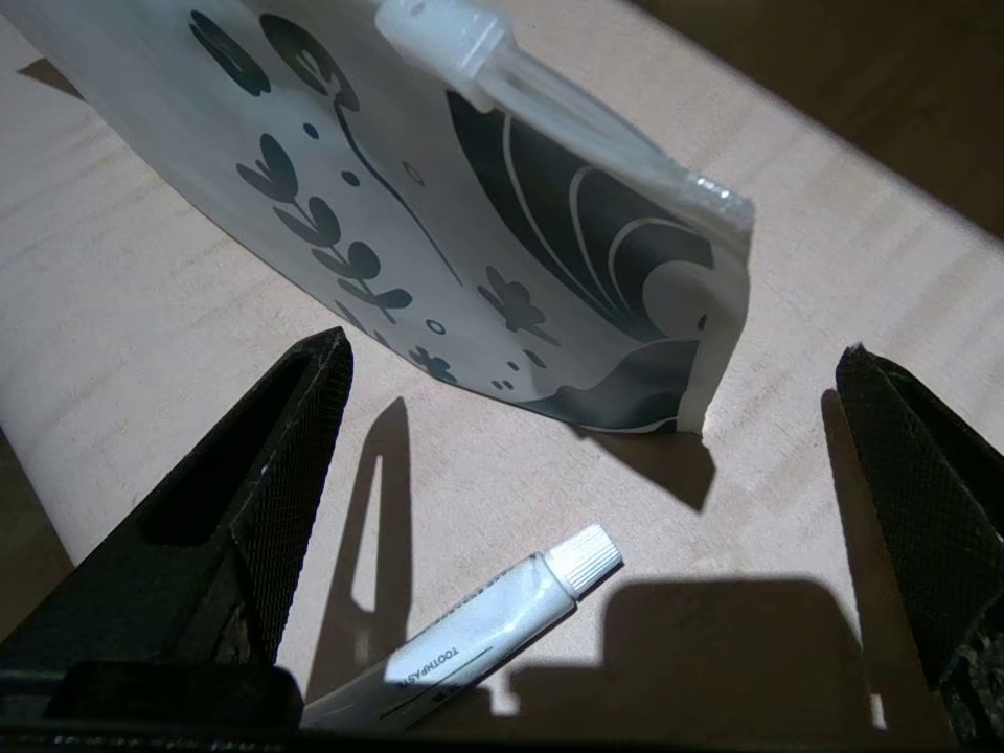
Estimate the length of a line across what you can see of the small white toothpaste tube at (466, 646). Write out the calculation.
Physical size ≈ 1.4 cm
Endpoints: (445, 614), (487, 677)
Size in pixels = sqrt((487 - 445)^2 + (677 - 614)^2) = 76 px
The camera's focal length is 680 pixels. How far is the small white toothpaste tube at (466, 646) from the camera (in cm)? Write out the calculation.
Depth = focal length * physical size / size in pixels = 680 * 1.4 / 76 = 12.5 cm
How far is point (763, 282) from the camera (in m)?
0.15
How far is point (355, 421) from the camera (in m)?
0.15
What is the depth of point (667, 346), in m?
0.10
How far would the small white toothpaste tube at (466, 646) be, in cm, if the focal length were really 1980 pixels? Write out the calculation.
Depth = focal length * physical size / size in pixels = 1980 * 1.4 / 76 = 36.5 cm
